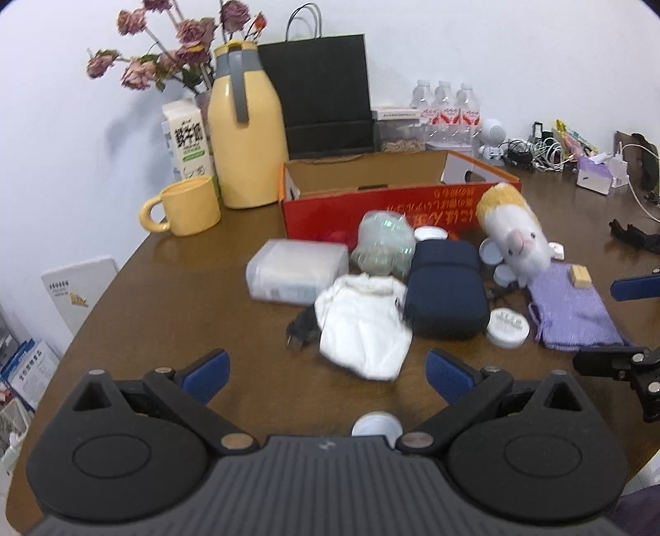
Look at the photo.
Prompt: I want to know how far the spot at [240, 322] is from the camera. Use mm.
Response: The depth is 275 mm.

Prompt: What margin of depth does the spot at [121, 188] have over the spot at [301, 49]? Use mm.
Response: That's about 196 mm.

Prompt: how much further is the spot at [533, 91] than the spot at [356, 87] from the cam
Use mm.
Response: Approximately 96 mm.

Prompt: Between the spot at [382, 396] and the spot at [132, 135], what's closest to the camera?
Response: The spot at [382, 396] is nearer.

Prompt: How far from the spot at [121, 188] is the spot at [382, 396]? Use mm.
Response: It comes to 878 mm.

